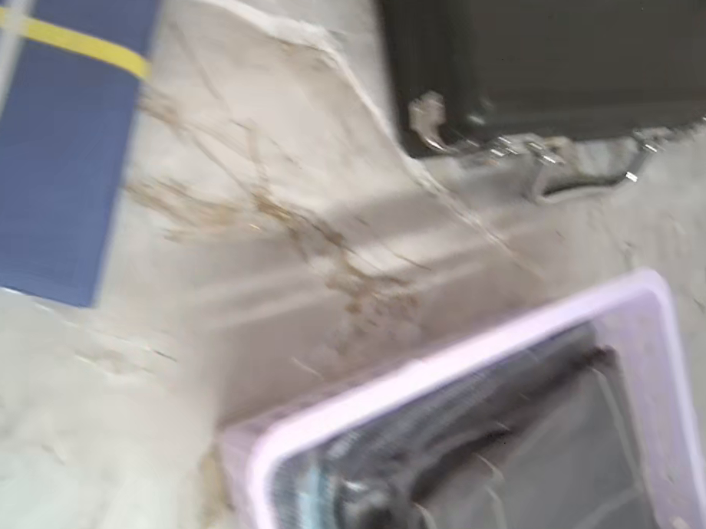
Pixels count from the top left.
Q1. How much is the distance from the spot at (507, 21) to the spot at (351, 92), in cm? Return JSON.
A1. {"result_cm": 8.6}

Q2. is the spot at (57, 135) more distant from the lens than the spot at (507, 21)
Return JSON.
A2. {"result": false}

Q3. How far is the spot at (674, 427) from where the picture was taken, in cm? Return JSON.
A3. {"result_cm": 31.2}

